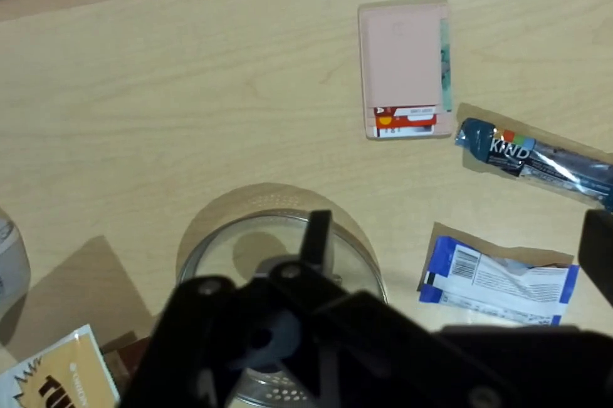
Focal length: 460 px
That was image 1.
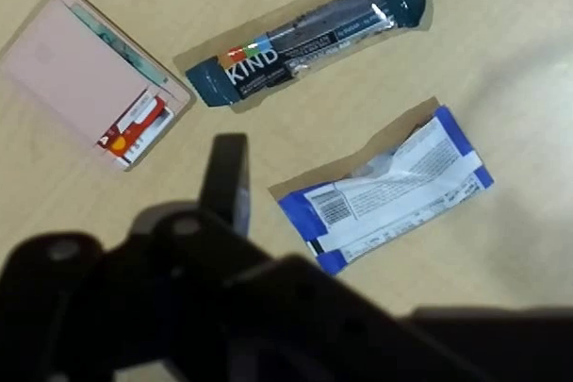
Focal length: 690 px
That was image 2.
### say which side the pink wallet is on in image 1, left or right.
Right.

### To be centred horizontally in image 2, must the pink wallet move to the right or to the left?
Right.

